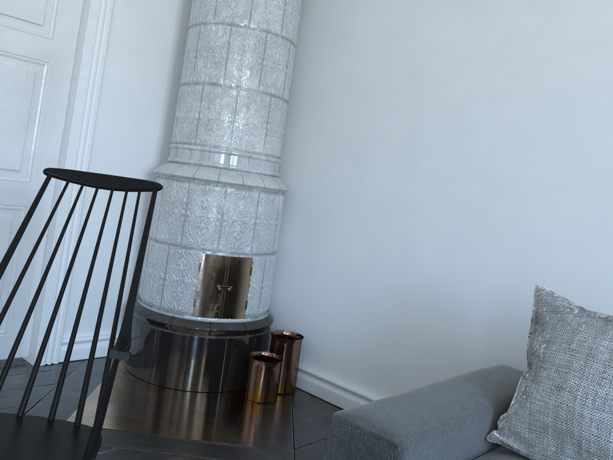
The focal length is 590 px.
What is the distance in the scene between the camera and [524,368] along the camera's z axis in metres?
2.42

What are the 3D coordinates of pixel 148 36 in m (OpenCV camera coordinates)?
(-0.87, -1.06, 3.12)

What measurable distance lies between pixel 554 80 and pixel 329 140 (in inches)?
47.2

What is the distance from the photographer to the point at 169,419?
2585mm

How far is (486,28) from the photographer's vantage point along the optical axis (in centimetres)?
255

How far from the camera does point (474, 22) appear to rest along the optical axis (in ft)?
8.51

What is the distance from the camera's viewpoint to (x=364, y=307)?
296cm

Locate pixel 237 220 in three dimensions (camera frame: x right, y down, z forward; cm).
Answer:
(-34, -5, 292)

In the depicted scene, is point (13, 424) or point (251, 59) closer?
point (13, 424)

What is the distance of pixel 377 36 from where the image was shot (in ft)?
9.71

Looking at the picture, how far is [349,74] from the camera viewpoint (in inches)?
121

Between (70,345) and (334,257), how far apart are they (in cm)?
160

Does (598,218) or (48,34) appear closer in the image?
(598,218)

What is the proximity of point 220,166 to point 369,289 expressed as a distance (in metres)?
0.96

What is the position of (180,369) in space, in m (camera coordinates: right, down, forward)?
(-0.61, 0.67, 2.92)

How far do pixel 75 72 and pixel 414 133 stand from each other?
5.65ft

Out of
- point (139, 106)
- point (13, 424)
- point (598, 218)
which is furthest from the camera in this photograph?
point (139, 106)

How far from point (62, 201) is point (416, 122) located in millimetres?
1793

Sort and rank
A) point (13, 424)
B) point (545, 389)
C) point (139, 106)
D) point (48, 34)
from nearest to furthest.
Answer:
point (13, 424), point (545, 389), point (48, 34), point (139, 106)

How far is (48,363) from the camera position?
3011 mm

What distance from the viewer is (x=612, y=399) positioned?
158cm

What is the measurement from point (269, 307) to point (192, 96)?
1.26 metres

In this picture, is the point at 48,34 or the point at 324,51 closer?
the point at 48,34
